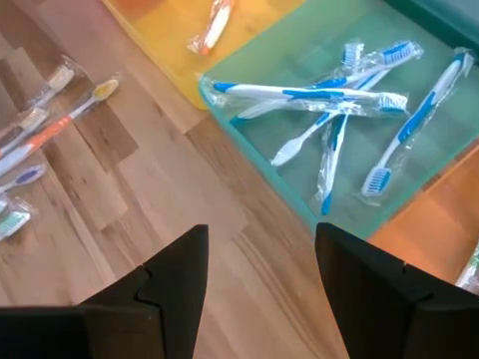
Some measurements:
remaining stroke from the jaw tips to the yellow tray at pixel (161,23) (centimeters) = 33.9
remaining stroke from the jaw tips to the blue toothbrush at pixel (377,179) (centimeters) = 16.8
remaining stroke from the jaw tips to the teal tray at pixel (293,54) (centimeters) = 27.0
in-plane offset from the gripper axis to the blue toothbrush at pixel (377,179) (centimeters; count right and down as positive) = [11.2, 4.4]
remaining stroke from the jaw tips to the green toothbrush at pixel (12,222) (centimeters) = 18.2
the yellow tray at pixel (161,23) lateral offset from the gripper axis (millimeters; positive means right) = -104
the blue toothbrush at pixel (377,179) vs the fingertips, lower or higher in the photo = higher
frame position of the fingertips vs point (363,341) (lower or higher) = higher
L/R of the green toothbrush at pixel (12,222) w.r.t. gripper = left
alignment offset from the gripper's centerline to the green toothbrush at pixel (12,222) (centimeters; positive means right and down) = [-23.1, 9.5]
